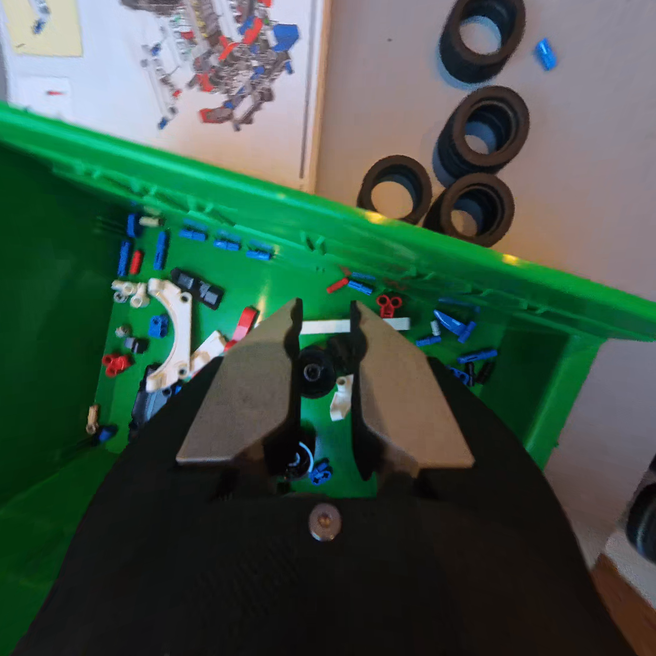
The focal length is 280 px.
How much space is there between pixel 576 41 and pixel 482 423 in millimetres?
240

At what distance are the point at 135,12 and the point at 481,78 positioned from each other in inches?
7.99

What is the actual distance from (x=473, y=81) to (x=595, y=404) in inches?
8.88

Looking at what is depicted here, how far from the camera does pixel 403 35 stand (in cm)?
16.7

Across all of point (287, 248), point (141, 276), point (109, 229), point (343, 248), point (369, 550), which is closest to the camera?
point (369, 550)

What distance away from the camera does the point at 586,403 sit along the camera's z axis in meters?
0.193

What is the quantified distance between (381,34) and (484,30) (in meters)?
0.061

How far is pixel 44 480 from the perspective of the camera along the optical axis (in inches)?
7.12

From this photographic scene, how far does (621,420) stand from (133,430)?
0.342m

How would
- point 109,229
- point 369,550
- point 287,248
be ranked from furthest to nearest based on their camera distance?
point 109,229
point 287,248
point 369,550

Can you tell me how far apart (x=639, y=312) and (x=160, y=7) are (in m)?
0.267

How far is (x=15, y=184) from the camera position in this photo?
123 millimetres

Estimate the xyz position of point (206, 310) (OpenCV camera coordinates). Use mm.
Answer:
(-84, -12, 191)

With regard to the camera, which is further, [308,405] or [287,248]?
[308,405]

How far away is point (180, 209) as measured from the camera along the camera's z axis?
131 millimetres

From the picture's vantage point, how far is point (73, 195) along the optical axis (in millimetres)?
146

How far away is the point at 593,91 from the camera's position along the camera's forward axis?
0.167 meters

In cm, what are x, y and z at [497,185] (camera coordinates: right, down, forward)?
(9.5, -8.0, 15.5)

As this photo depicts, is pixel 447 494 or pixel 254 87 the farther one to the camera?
pixel 254 87

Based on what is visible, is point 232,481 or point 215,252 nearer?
point 232,481

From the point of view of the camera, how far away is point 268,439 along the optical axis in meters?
0.068

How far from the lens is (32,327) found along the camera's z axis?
0.485 feet

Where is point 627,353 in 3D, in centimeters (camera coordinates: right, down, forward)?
(20.1, 1.7, 18.7)
